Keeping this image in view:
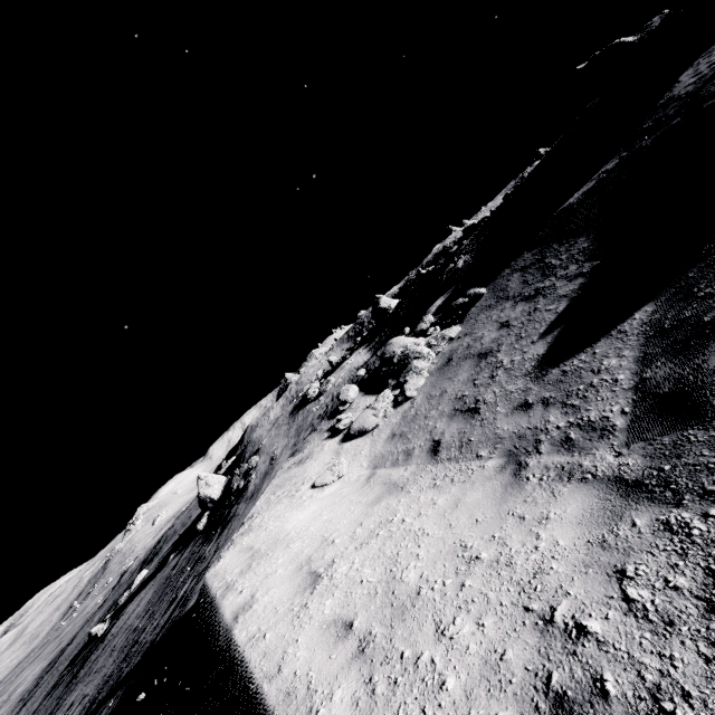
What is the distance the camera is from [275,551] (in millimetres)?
6488

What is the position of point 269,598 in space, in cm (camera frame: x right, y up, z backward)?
(-122, -334, -496)

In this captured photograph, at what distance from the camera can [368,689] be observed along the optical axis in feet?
9.45

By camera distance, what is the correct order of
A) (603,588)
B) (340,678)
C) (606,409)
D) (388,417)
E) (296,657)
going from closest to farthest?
(603,588)
(340,678)
(296,657)
(606,409)
(388,417)

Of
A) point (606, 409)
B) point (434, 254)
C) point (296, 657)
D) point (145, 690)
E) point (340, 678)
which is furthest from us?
point (434, 254)

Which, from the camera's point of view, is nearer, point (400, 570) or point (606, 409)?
point (400, 570)

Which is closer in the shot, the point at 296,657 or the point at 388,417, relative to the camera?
the point at 296,657

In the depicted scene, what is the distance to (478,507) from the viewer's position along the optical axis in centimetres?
445

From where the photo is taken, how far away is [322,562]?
5297 millimetres

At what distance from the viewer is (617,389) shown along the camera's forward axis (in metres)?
4.65

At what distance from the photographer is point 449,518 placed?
181 inches

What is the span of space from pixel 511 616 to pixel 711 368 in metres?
3.18

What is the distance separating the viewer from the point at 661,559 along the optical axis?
2.46 meters

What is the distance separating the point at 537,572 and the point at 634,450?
1782 mm

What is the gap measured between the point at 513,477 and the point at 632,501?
1.61 m

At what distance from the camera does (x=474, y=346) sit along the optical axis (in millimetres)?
9828

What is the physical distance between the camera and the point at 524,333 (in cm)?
803

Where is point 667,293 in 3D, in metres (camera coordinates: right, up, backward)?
(4.56, 0.94, -5.25)

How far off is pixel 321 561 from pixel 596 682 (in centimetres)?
402

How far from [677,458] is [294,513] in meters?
7.01

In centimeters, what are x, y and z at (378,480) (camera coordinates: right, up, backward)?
(44, -265, -767)

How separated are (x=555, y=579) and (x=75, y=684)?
1818 inches

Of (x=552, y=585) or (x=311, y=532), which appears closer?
(x=552, y=585)
